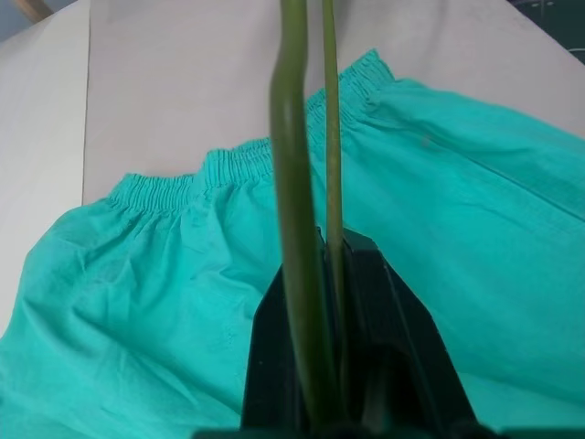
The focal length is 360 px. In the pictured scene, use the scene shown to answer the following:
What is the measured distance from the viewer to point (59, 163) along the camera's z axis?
349 mm

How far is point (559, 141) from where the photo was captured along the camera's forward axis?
18.5 centimetres

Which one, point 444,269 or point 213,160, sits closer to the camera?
point 444,269

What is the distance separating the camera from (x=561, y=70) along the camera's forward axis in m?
0.23

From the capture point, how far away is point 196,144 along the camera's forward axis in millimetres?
299

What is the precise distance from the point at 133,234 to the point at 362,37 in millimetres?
242

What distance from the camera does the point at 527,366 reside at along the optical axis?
0.16 m

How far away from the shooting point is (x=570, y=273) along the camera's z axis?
16.7 cm

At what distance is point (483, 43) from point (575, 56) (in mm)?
57

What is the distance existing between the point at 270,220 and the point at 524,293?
14.0 centimetres

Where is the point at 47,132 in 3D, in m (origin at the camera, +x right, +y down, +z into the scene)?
(-0.264, -0.097, 0.383)

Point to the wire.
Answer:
(301,228)

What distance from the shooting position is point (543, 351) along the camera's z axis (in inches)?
6.18

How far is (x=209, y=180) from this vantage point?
0.24 metres

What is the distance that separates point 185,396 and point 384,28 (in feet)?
1.00

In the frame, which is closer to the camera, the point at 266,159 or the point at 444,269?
the point at 444,269

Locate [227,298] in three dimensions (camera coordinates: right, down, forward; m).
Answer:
(-0.036, 0.044, 0.205)
